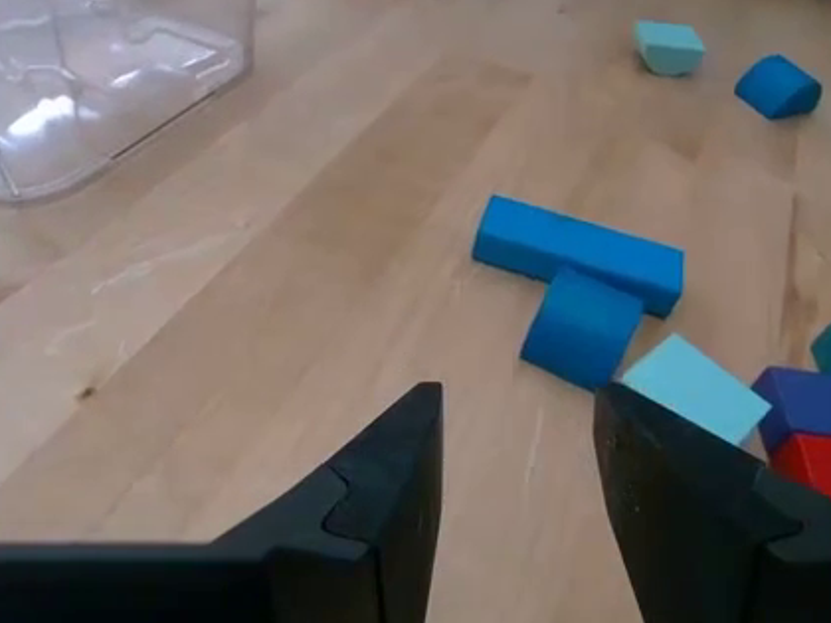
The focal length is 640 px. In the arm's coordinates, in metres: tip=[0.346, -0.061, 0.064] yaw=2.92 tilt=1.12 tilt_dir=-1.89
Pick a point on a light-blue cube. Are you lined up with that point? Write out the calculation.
Light-blue cube: at (693, 390)
Spot straight below the gripper: (437, 576)
Gap right in the image ≈ 0.072 m
Gap up in the image ≈ 0.051 m
Image right, in the arm's axes = (cos(yaw), sin(yaw)) = (cos(2.92), sin(2.92)) = (-0.976, 0.220)
Image up, in the arm's axes = (-sin(yaw), cos(yaw)) = (-0.220, -0.976)
Move = gap right × image right + gap up × image up = 0.072 × (-0.976, 0.220) + 0.051 × (-0.220, -0.976) = (-0.081, -0.034) m
Target = tip + move = (0.346, -0.061) + (-0.081, -0.034) = (0.265, -0.095) m
Distance to move = √((-0.081)² + (-0.034)²) = 0.088 m
Lined up (within 0.02 m)? 0.088 ≥ 0.02, so no
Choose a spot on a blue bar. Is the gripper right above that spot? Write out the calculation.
Blue bar: at (578, 258)
Spot straight below the gripper: (437, 576)
Gap right in the image ≈ 0.045 m
Gap up in the image ≈ 0.106 m
Image right, in the arm's axes = (cos(yaw), sin(yaw)) = (cos(2.92), sin(2.92)) = (-0.976, 0.220)
Image up, in the arm's axes = (-sin(yaw), cos(yaw)) = (-0.220, -0.976)
Move = gap right × image right + gap up × image up = 0.045 × (-0.976, 0.220) + 0.106 × (-0.220, -0.976) = (-0.067, -0.094) m
Target = tip + move = (0.346, -0.061) + (-0.067, -0.094) = (0.279, -0.155) m
Distance to move = √((-0.067)² + (-0.094)²) = 0.115 m
Lined up (within 0.02 m)? 0.115 ≥ 0.02, so no
